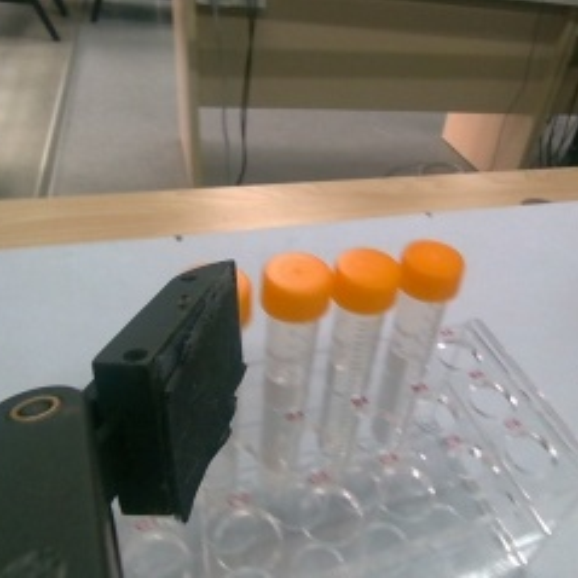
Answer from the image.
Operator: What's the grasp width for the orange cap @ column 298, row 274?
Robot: 1.9 cm.
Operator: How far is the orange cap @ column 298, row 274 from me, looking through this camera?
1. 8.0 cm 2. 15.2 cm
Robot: 2
